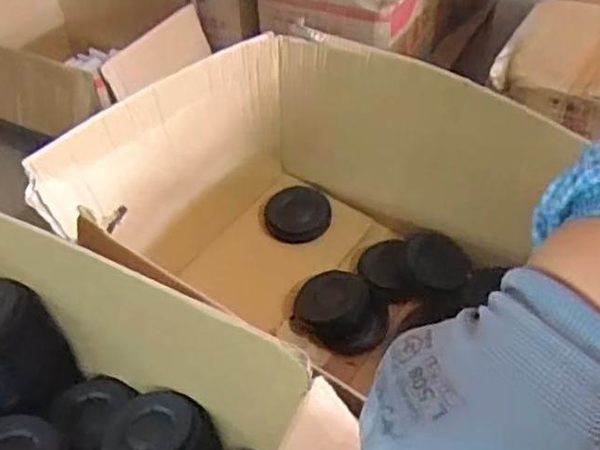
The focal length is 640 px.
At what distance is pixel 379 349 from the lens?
1.045 m

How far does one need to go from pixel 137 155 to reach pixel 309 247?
385 mm

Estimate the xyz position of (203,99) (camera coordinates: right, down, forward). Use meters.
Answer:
(-0.158, -0.205, 1.051)

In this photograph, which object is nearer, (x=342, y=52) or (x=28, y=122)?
(x=342, y=52)

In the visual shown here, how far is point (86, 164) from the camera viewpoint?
935mm

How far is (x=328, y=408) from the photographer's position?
59.7cm

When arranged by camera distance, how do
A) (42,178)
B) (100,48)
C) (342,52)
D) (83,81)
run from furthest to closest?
1. (100,48)
2. (83,81)
3. (342,52)
4. (42,178)

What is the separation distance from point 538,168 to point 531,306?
115.0 cm

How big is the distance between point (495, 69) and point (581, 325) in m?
1.416

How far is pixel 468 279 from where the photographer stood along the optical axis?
1.145 m

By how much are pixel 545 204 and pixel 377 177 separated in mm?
965

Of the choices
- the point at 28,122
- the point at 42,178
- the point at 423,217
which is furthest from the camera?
the point at 28,122

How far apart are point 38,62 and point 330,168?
900mm

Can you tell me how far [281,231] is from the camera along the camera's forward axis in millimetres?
1176

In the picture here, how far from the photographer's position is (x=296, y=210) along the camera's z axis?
1204mm

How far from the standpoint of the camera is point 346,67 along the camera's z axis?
1.021m

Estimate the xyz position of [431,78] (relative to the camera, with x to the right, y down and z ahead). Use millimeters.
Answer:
(215, -239, 1049)

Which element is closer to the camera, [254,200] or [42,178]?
[42,178]

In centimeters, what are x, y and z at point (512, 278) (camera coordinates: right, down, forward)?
(9.1, 2.3, 27.8)

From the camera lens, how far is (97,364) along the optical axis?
92.8 centimetres

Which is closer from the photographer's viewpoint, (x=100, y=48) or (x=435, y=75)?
(x=435, y=75)

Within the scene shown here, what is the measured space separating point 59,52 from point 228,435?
1.722 metres

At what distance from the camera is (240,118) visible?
111.7 centimetres
